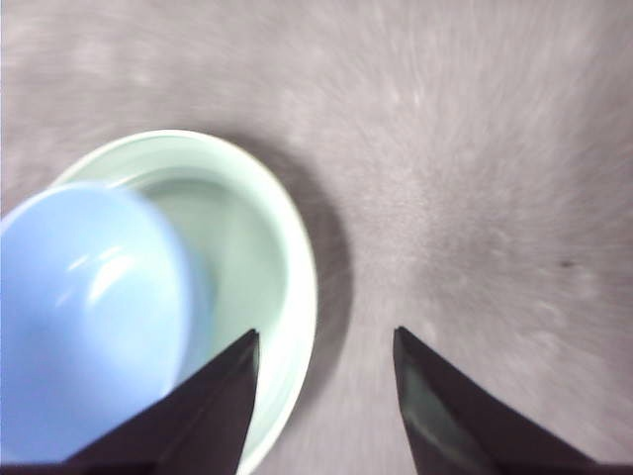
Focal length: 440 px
[request] Taking depth into account, what's the distance between the point at (x=86, y=73) and the point at (x=399, y=331)? (in millimetres) A rough figure will do.
[reply] 320 millimetres
[request] What depth does the camera see the point at (x=90, y=376) at? (in millimetres) A rough figure will do.
[reply] 245 millimetres
[request] what is distance of the plate located at (x=282, y=257) to the camera
(in millimetres) A rough figure will do. Don't guess: give can't see it if it isn't shown.
[reply] 234 millimetres
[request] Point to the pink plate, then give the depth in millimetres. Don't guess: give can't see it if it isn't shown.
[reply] can't see it
